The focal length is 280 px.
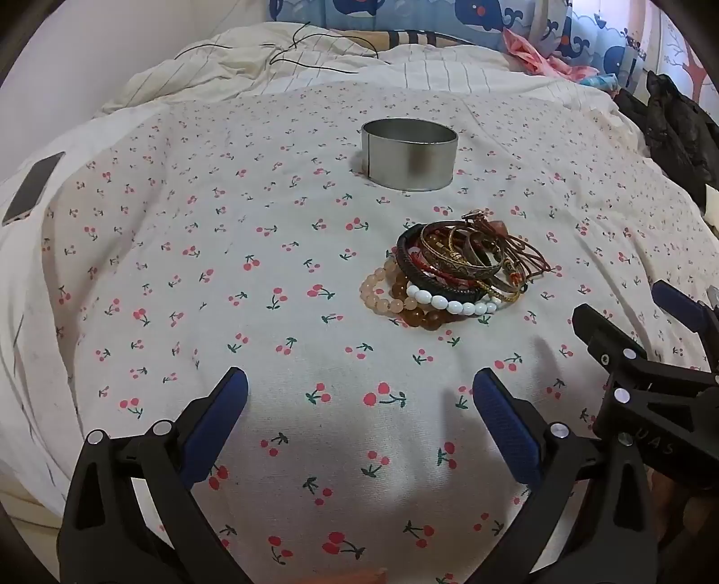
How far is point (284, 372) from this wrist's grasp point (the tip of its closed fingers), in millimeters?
40

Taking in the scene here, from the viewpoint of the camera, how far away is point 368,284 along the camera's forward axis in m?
0.19

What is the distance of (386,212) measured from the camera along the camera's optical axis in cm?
23.1

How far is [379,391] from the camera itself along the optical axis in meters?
0.13

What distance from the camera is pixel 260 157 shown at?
0.982 ft

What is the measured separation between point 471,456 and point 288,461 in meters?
0.09

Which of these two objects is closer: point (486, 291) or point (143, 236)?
point (486, 291)

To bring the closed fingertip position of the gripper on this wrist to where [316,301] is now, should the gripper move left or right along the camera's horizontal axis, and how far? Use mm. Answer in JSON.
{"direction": "left", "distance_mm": 26}

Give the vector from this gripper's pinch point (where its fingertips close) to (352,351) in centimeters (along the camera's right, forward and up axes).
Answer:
(-0.3, 1.4, 0.4)

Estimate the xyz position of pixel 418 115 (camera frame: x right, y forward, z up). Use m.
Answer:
(0.104, 0.396, 0.304)

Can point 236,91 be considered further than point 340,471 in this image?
Yes

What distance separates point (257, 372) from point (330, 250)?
0.11 metres

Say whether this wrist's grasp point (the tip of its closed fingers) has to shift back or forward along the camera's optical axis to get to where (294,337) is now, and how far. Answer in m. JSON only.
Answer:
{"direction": "forward", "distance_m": 0.025}

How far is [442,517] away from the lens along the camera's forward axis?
88 mm

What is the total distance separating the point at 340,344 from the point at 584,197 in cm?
35.8

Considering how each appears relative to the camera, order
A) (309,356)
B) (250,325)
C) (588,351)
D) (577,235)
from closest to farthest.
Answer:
(588,351), (309,356), (250,325), (577,235)

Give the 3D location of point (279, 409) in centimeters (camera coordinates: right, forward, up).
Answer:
(-3.9, 12.6, -5.8)

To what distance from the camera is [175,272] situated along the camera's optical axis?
8.13 inches

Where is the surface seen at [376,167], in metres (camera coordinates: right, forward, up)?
(0.019, 0.248, 0.121)

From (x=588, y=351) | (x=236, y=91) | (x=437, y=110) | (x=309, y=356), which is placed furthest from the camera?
(x=236, y=91)

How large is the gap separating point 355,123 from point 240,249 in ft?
0.88

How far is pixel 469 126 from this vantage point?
35.0 cm

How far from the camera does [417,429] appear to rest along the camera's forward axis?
116 millimetres

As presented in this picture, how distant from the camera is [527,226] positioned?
0.22m

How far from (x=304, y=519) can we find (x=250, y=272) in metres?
0.17

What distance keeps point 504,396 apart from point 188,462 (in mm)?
106

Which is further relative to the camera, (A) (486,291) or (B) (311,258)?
(B) (311,258)
